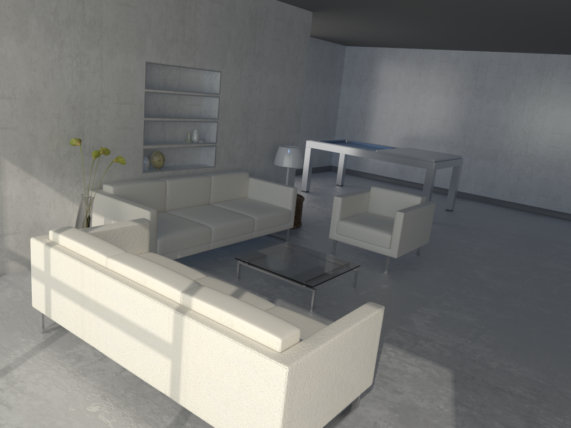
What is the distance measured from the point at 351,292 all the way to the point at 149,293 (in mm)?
2162

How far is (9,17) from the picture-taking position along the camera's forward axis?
3370 mm

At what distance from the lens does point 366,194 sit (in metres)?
5.25

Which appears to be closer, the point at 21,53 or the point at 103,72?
the point at 21,53

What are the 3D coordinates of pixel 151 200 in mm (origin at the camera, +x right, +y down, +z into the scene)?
(-1191, -121, 4391)

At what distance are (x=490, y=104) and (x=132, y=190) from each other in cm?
646

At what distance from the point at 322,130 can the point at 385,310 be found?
21.1ft

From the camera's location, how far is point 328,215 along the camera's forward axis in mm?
6577

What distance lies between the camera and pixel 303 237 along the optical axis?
216 inches

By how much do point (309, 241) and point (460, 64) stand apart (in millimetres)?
5058

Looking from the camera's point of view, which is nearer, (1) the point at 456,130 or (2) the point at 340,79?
(1) the point at 456,130

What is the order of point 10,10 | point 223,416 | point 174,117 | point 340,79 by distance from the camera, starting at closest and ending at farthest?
1. point 223,416
2. point 10,10
3. point 174,117
4. point 340,79

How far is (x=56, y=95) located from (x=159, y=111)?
1.17 m

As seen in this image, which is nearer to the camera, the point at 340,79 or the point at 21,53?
the point at 21,53

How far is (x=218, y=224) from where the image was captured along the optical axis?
4.30 m

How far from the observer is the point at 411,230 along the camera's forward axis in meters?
4.71

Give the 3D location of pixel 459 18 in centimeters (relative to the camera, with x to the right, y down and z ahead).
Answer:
(190, -214, 541)

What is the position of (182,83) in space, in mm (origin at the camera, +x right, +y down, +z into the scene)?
(-1034, -1302, 4943)

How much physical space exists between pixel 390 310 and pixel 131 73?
2.90 metres

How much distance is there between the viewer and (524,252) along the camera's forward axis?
5.77 m

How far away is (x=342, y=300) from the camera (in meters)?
3.91

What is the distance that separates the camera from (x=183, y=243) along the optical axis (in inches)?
157

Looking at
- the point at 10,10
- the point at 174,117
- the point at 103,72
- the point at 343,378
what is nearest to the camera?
the point at 343,378
